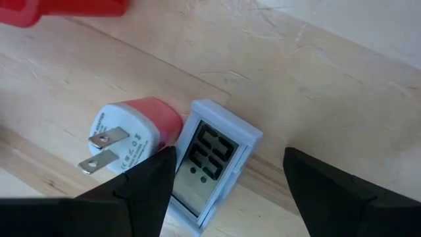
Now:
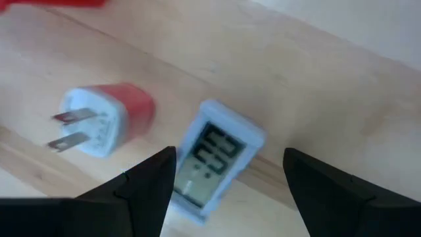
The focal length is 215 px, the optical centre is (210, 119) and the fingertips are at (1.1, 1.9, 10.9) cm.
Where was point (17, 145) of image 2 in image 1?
[29, 152]
